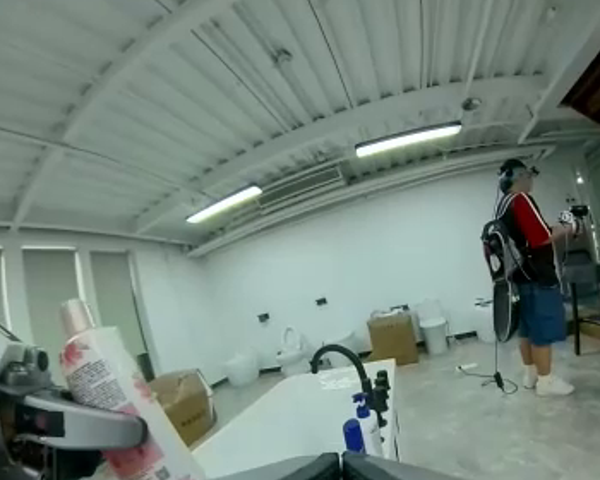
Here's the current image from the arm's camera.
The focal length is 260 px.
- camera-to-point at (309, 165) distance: 3.66 m
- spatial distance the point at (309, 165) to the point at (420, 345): 2.98 m
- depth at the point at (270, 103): 2.49 m
